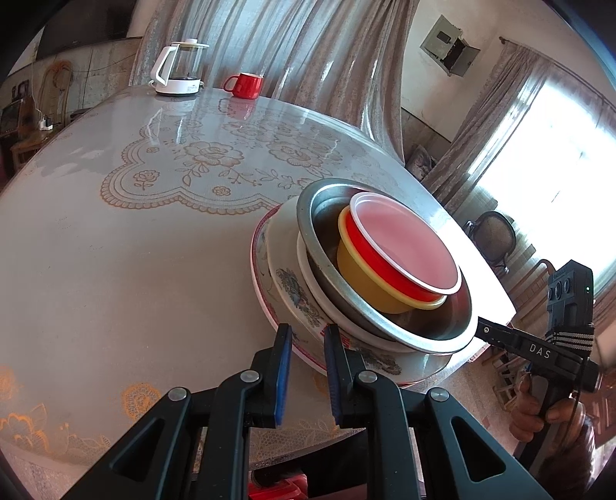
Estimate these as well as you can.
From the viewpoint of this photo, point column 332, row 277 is 0.121 m away.
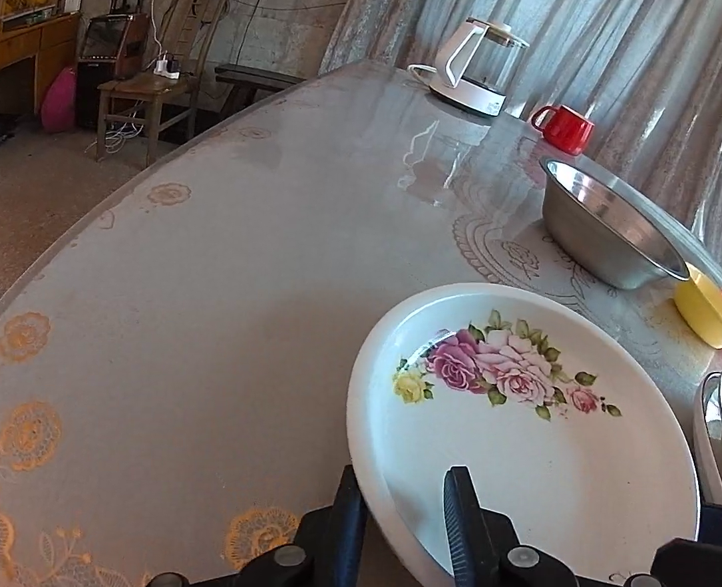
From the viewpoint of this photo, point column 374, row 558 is 0.108 m away.
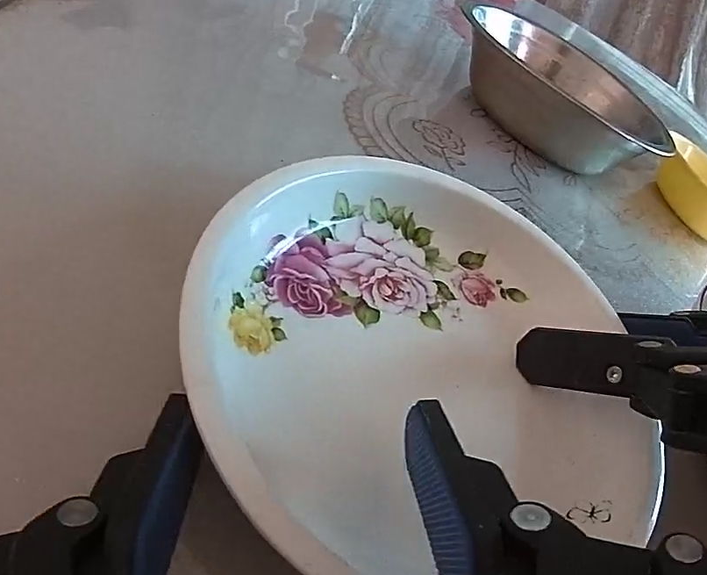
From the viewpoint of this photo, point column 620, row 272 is 0.272 m away.
